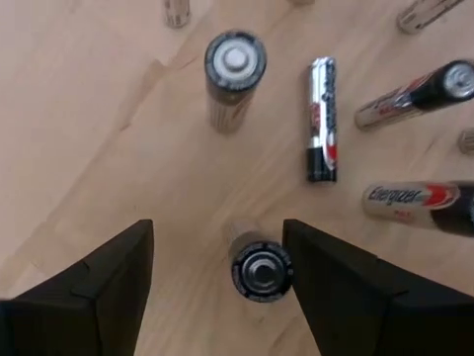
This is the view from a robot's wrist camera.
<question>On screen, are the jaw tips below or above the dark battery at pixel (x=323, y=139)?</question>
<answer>Below.</answer>
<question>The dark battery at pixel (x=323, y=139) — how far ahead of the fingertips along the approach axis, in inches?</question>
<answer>0.4 inches.</answer>
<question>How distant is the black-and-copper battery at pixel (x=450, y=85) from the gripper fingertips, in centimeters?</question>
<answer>7.4 centimeters.</answer>
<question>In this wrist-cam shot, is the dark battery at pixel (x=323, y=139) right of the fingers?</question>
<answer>Yes.</answer>
